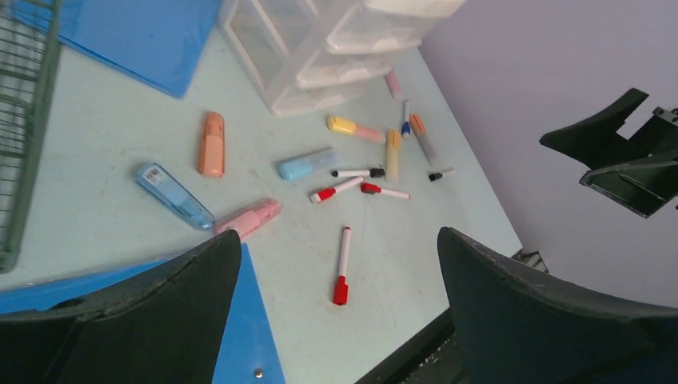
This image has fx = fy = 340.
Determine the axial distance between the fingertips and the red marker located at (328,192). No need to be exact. 21 cm
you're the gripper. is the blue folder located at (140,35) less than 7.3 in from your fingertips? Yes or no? No
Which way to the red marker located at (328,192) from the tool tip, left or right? Left
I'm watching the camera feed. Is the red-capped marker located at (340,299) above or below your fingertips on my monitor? Below
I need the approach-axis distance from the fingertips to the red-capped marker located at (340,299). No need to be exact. 8 cm
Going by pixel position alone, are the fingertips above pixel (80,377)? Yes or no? Yes
